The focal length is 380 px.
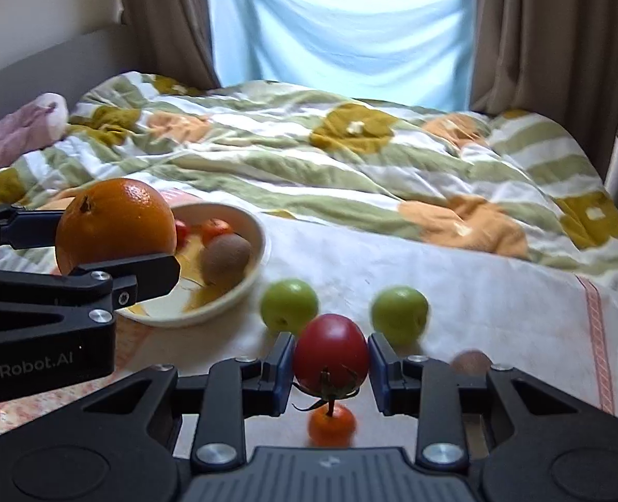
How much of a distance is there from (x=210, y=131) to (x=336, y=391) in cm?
114.5

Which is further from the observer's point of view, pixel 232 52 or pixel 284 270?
pixel 232 52

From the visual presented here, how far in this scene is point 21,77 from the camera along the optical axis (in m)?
0.990

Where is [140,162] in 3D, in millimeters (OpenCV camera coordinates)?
(-511, -267, 1066)

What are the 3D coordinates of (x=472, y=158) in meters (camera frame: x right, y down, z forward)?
(0.420, -0.239, 0.910)

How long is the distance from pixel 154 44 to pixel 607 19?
184.3 centimetres

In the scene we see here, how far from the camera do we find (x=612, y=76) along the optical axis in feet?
3.056

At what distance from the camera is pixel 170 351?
345 millimetres

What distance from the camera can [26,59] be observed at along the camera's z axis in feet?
3.266

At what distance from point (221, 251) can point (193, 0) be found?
1.498 metres

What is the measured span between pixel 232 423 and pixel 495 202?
865mm

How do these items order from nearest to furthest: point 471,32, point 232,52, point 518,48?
point 518,48
point 471,32
point 232,52

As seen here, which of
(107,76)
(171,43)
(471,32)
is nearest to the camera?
(471,32)

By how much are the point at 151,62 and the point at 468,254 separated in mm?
1701

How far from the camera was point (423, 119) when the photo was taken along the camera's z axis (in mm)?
1204

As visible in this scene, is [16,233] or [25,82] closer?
[16,233]

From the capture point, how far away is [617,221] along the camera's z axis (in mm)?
692

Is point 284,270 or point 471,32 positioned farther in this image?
point 471,32

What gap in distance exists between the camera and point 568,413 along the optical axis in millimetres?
63

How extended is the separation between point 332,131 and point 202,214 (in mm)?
696

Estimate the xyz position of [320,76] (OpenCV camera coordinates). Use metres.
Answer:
(0.044, -0.756, 1.551)

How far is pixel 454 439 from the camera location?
6.0 centimetres

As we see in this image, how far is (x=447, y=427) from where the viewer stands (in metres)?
0.065
